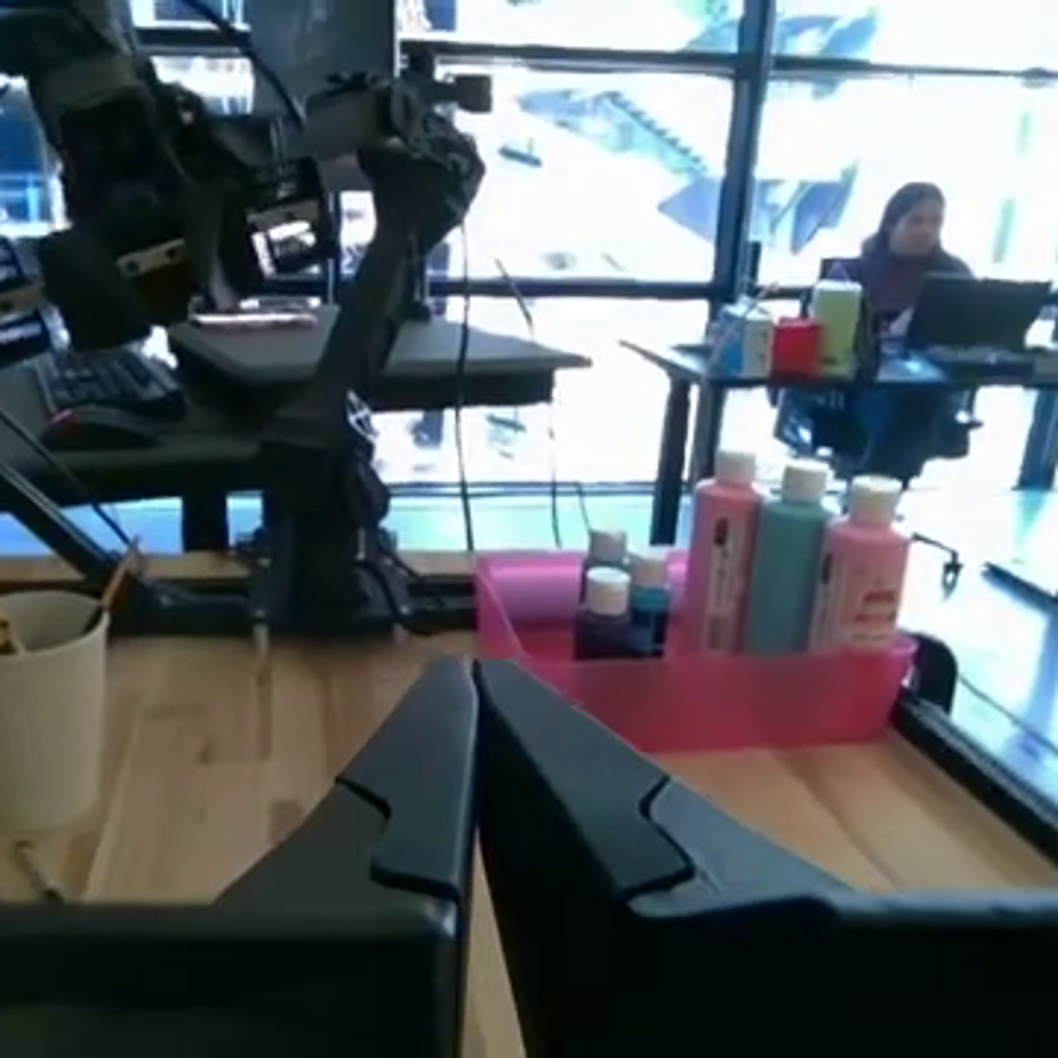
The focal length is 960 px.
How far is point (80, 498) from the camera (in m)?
0.950
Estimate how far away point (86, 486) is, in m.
0.961
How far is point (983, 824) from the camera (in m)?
0.522
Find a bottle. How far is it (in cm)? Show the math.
Position in the image: (868, 548)
Endpoints: (850, 650), (877, 476)
Apparent size = sqrt((877 - 850)^2 + (650 - 476)^2) = 176 px
Real size ≈ 10.6 cm
Depth = focal length * real size / apparent size = 960 * 10.6 / 176 = 57.8 cm
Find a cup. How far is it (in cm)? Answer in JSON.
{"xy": [27, 695], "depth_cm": 46.2}
